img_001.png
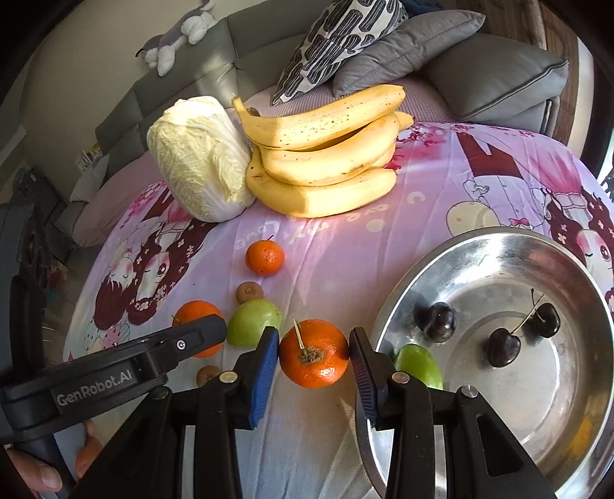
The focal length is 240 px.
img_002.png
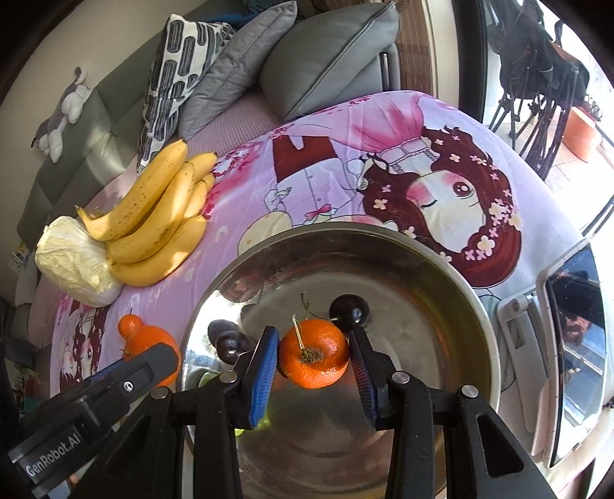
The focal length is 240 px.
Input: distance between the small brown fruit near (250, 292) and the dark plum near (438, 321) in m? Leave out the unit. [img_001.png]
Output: 0.16
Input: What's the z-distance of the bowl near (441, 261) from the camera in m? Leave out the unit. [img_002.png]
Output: 0.14
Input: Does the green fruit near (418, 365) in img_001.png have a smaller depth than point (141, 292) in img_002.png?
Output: Yes
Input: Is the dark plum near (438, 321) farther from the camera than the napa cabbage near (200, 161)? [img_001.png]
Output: No
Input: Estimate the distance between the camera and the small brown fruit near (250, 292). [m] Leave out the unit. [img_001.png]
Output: 0.21
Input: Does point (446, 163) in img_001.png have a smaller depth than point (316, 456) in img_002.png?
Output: No
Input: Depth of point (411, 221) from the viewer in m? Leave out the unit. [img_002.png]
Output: 0.19
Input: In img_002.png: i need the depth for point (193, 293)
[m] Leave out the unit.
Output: 0.23
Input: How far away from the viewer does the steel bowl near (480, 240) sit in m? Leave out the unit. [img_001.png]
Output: 0.15
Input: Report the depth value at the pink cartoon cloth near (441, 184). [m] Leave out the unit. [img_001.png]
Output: 0.23
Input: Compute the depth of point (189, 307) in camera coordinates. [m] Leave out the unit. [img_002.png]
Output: 0.22
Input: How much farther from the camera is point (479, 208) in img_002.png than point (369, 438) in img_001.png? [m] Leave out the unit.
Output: 0.06
